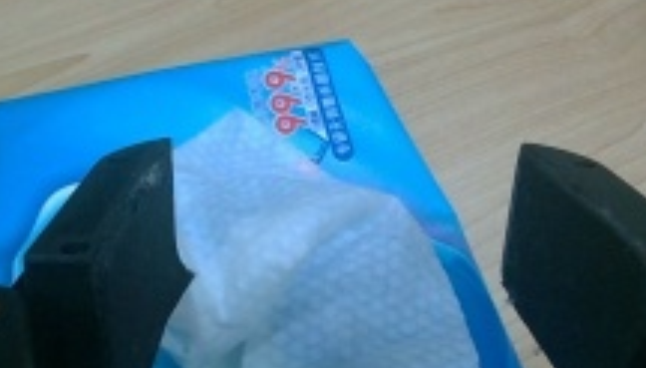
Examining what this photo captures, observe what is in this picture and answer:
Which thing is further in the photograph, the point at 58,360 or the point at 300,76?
the point at 300,76

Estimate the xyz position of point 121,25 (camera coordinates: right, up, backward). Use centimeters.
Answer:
(-9.3, 7.3, -29.2)

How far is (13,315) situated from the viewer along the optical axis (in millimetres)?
67

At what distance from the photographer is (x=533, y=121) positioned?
266mm

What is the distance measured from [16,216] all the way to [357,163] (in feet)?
0.292

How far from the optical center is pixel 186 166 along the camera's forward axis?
6.25 inches

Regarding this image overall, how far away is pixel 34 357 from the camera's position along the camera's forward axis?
6.3 cm

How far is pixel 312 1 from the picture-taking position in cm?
30.5

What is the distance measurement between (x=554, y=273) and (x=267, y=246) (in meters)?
0.063

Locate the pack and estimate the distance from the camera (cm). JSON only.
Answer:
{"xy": [324, 97], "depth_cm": 18.4}

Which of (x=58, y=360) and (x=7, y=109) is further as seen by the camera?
(x=7, y=109)

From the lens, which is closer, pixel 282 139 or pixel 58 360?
pixel 58 360

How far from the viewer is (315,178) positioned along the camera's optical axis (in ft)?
0.536

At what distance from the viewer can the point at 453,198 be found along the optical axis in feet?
0.792

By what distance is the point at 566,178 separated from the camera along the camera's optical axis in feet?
0.303

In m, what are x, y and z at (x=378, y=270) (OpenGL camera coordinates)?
(0.012, -0.018, -0.140)

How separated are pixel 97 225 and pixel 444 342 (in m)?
0.077

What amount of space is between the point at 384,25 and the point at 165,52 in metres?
0.099

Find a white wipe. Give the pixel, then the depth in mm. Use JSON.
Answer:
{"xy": [324, 306], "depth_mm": 135}
